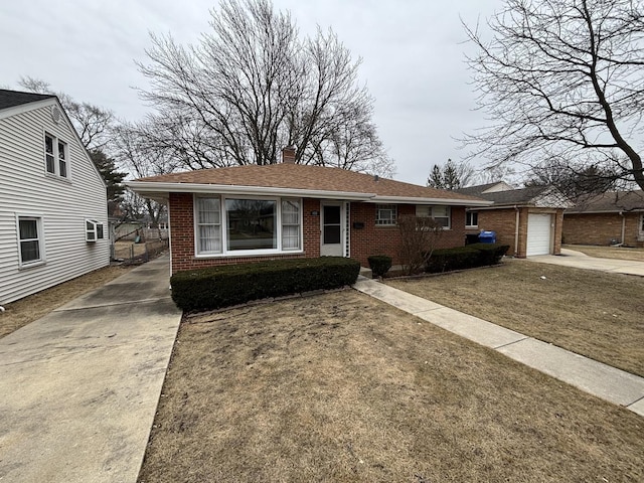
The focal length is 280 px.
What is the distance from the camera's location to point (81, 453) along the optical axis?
2176 millimetres

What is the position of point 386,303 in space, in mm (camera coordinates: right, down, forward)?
(1414, 1348, 6008)

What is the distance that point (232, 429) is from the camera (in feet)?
7.95

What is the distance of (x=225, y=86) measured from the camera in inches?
659

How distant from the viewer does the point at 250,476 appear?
6.42 ft

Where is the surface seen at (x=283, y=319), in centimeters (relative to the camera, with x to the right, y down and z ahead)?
(-72, 146, 514)

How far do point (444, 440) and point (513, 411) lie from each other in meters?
0.89

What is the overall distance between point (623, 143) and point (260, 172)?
9061mm

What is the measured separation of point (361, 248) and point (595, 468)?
7.88 meters

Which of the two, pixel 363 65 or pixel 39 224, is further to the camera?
pixel 363 65

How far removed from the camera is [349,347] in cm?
394

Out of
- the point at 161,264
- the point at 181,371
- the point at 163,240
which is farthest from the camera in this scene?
the point at 163,240

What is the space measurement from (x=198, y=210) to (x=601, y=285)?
36.9ft

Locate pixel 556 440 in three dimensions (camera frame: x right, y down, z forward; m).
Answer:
(1.94, 1.64, 2.28)

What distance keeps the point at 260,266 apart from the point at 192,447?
4.42m

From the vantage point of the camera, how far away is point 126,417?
2586mm

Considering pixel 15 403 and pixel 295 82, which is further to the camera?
pixel 295 82

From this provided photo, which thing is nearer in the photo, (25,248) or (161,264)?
(25,248)

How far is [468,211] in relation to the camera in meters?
15.9

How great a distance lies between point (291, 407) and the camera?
2.71m

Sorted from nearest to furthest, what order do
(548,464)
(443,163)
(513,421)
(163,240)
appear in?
(548,464) < (513,421) < (163,240) < (443,163)

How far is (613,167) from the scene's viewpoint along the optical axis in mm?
5953

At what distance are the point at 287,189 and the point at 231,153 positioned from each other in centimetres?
1442
